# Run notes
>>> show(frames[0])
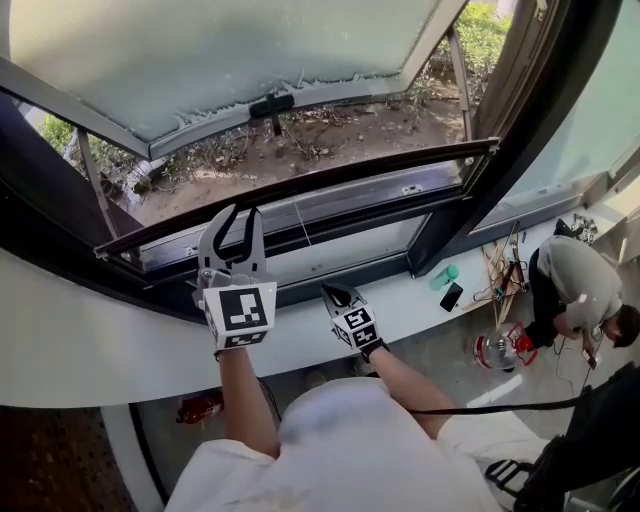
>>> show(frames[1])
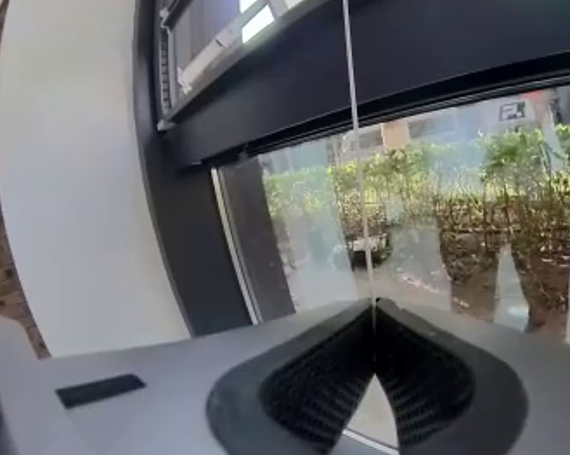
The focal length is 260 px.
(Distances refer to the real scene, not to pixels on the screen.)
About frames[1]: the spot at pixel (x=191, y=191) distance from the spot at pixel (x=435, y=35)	0.48 metres
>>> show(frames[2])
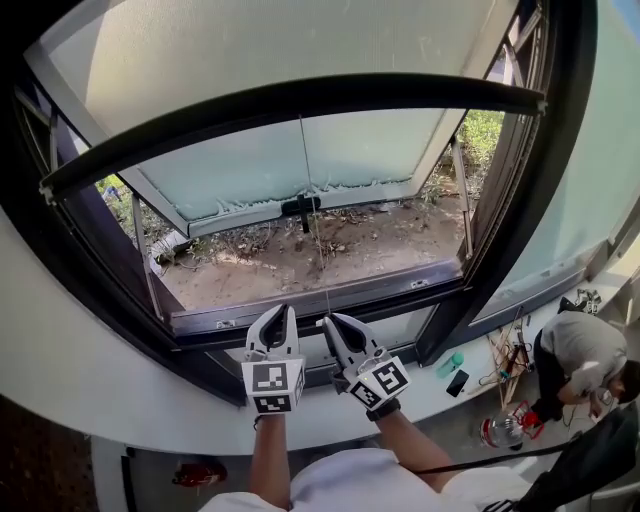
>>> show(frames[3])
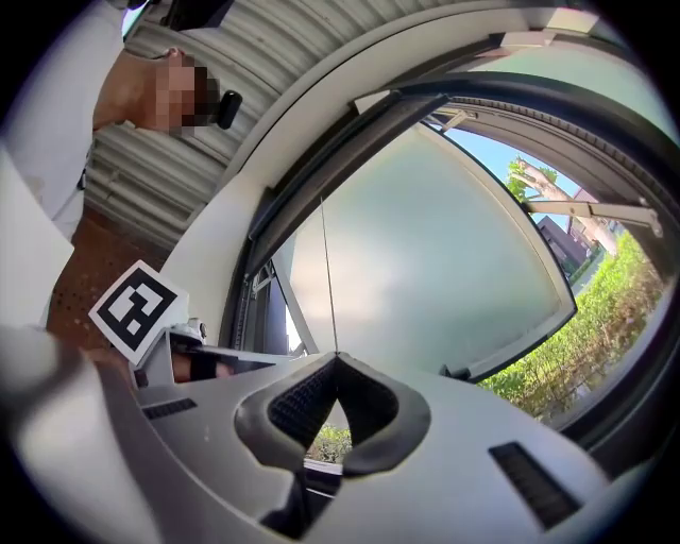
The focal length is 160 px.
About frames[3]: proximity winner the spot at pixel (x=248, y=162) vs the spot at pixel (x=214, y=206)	the spot at pixel (x=214, y=206)
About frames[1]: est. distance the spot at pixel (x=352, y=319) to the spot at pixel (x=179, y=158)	0.43 metres
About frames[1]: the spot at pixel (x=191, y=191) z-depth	0.51 metres
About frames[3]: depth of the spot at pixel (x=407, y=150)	0.44 metres
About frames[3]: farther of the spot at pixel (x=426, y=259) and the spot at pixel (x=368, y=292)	the spot at pixel (x=368, y=292)
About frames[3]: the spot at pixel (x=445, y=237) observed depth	0.39 metres
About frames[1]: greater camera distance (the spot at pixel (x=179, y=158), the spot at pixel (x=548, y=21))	the spot at pixel (x=179, y=158)
